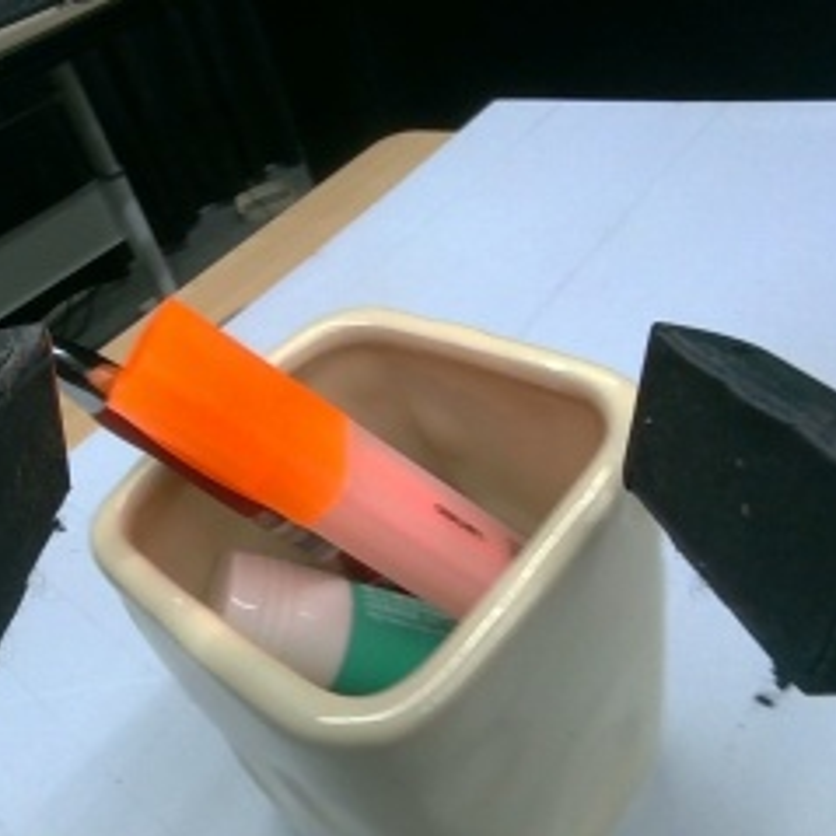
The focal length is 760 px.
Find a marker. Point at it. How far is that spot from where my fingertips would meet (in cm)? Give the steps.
Where the fingertips would meet: at (342, 388), depth ≈ 10.8 cm
Marker: at (243, 424), depth ≈ 12.5 cm
Forward = object depth − fingertip depth = 12.5 − 10.8 = 1.7 cm
Right of the fingertips ≈ -1.6 cm
Down from the fingertips ≈ 0.5 cm
Straight-line distance = √(forward² + right² + down²) = √(1.7² + (-1.6)² + 0.5²) = 2.4 cm
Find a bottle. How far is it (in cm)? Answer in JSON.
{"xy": [348, 631], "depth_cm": 14.8}
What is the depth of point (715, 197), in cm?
35.9
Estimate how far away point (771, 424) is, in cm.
7.8
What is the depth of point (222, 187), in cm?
227.9
